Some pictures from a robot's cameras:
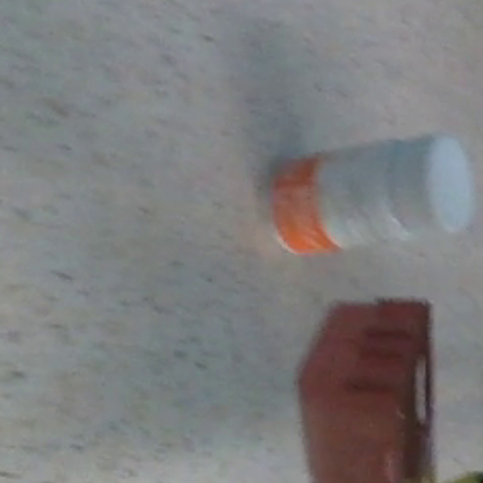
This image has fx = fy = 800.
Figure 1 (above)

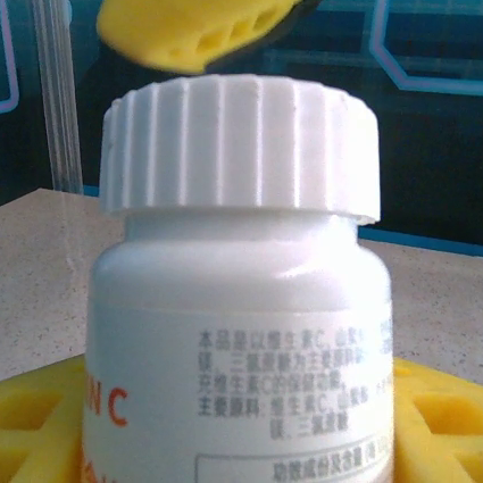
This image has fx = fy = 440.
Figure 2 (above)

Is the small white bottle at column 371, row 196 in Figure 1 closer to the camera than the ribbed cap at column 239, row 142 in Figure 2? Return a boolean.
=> False
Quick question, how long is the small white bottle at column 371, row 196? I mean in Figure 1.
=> About 8.6 cm
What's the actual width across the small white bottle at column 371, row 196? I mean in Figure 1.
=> About 4.2 cm
